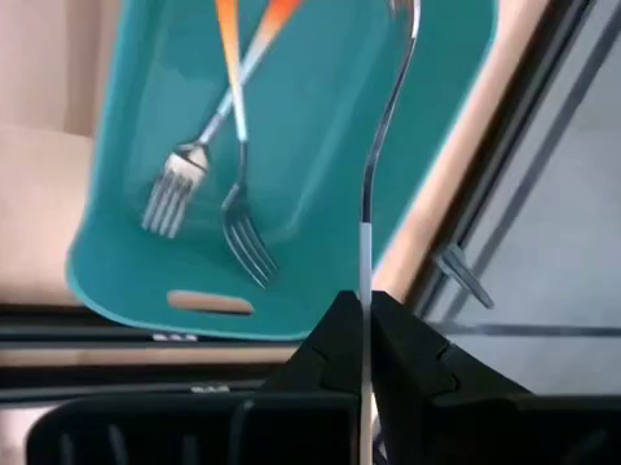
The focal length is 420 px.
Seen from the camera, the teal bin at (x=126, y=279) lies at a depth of 20.9 cm.
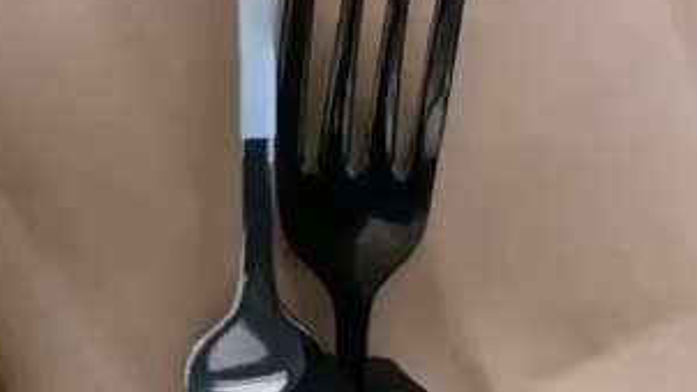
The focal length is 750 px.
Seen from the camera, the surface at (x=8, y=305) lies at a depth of 9.3 cm.
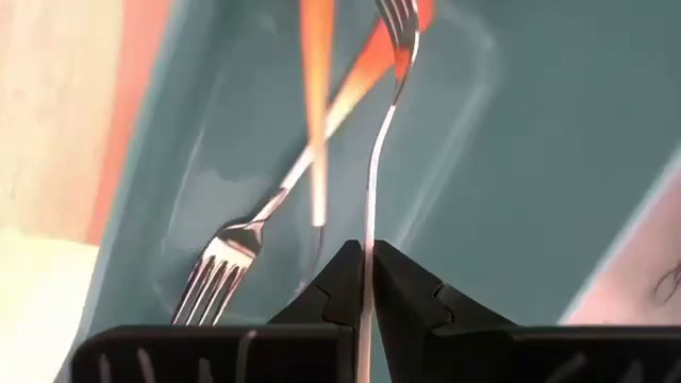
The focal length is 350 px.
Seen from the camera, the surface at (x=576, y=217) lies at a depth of 12.8 cm.
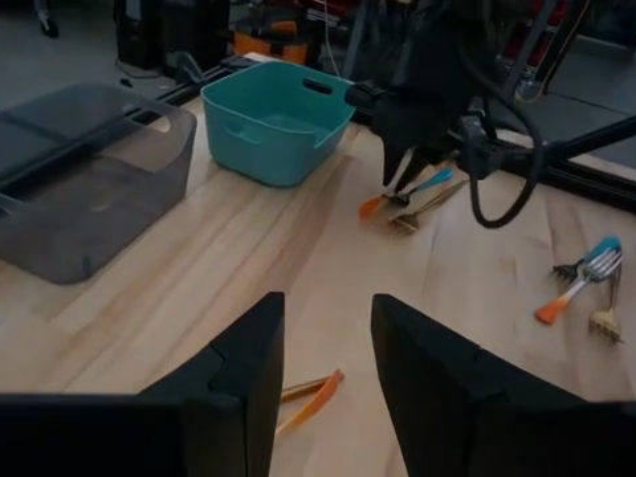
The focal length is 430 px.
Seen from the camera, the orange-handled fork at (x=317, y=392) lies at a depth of 29.0 cm.
